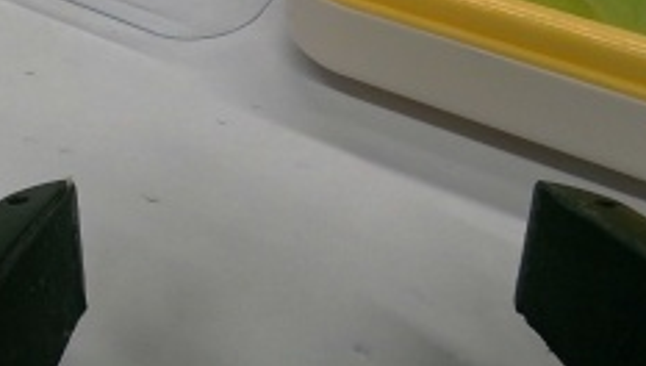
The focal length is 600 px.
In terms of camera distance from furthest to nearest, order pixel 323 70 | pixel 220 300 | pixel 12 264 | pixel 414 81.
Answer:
pixel 323 70 > pixel 414 81 > pixel 220 300 > pixel 12 264

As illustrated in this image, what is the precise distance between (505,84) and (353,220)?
1.64 inches

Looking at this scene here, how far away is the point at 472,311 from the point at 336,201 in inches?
1.41

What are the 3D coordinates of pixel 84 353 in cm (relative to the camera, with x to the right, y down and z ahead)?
(-4.4, 3.2, 10.7)

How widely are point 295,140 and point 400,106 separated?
0.094ft

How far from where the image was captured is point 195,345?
0.363 feet

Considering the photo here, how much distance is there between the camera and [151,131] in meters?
0.140

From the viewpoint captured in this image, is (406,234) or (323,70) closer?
(406,234)

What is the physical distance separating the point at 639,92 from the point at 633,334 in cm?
5.8

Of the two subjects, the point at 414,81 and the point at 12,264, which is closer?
the point at 12,264

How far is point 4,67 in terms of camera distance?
0.485 ft

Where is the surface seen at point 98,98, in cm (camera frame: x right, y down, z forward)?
(-5.6, -2.1, 14.5)

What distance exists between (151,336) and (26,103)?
0.232 feet

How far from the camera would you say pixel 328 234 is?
0.421 feet

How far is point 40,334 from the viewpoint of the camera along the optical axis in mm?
74

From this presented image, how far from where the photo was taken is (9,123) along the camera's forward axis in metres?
0.137

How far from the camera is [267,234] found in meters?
0.127

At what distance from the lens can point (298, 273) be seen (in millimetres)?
122

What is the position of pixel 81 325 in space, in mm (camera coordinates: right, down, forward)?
(-46, 27, 110)

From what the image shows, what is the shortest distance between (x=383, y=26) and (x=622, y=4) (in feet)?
0.151

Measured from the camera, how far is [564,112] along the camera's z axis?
0.422 feet

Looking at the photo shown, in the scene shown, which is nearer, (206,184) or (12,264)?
(12,264)

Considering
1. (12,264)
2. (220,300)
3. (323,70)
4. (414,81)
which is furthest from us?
(323,70)
